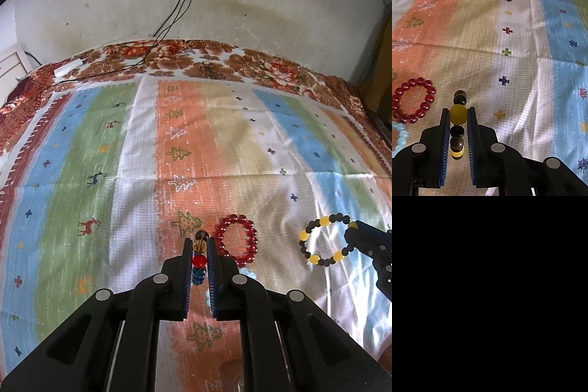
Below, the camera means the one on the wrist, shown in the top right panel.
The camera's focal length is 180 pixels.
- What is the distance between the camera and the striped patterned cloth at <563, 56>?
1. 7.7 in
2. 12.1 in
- 2
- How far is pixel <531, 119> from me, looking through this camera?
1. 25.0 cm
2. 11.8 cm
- 1
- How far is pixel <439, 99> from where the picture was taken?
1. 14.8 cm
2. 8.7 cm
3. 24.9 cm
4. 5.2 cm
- 3
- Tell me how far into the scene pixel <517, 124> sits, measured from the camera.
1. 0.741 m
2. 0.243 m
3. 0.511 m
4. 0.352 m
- 2
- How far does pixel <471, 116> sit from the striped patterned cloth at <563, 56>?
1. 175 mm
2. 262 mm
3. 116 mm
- 2
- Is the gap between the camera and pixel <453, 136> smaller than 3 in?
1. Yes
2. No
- 2
